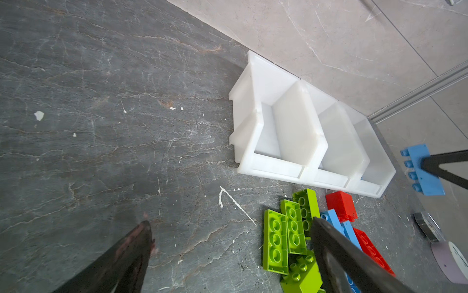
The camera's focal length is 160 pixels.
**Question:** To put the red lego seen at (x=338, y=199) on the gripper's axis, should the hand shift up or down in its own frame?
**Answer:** Down.

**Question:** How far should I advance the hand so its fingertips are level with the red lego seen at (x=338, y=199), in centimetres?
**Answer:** ~15.3cm.

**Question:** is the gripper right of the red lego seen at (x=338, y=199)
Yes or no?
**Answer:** No.

